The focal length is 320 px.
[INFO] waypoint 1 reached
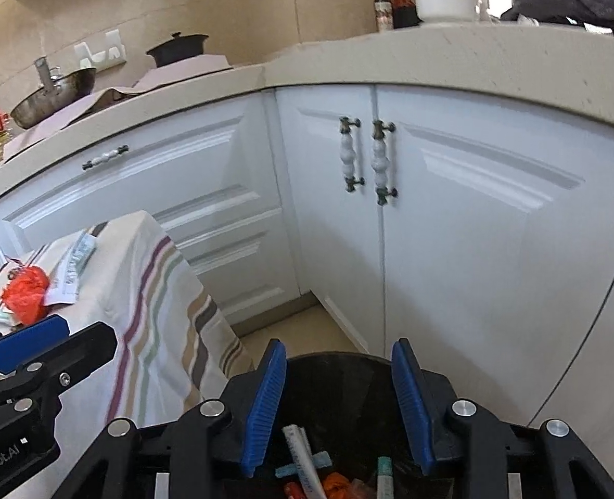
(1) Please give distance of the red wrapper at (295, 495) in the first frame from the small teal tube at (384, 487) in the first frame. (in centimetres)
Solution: 11.9
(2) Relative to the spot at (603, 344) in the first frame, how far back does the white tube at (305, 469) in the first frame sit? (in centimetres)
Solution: 15.7
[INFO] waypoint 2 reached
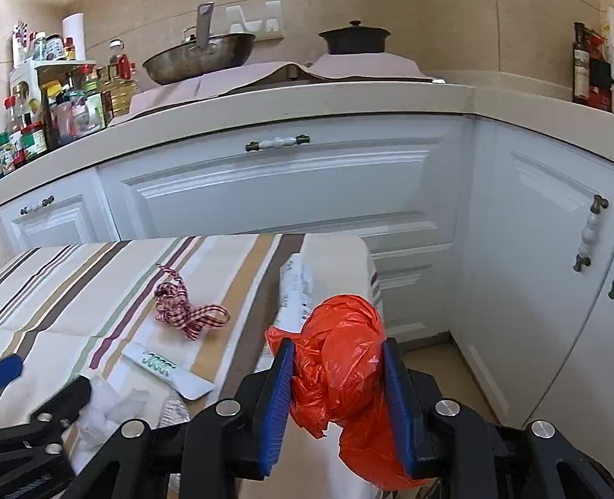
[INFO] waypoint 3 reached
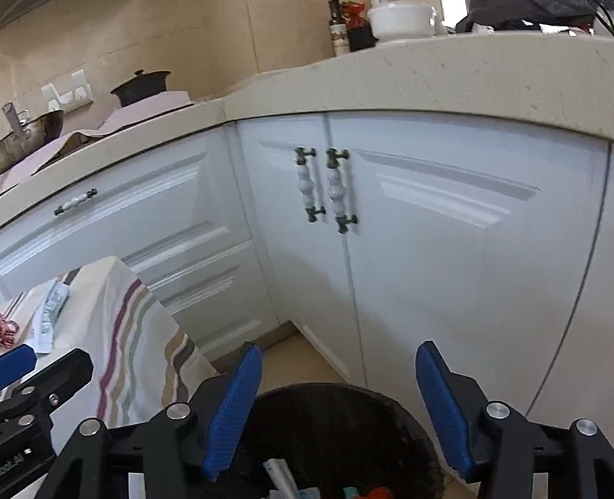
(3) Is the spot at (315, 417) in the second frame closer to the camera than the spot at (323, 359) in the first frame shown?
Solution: yes
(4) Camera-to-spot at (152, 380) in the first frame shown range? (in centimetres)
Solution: 30.9
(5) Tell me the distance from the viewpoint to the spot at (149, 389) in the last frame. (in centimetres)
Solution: 36.0
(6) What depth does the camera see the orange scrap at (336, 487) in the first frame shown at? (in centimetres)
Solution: 32.6
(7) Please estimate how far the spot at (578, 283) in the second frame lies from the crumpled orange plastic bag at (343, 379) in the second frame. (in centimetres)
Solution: 47.0
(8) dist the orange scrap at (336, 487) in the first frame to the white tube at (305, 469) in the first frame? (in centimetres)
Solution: 4.8
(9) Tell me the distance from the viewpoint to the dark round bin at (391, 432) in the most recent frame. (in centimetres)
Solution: 31.1
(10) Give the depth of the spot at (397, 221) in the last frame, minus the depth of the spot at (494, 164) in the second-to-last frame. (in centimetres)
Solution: -18.9
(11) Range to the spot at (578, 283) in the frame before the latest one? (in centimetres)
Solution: 35.7
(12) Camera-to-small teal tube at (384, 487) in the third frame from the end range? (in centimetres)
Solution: 30.0
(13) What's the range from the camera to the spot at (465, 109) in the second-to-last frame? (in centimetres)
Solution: 55.3
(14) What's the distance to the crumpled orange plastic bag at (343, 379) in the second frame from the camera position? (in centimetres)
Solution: 10.7
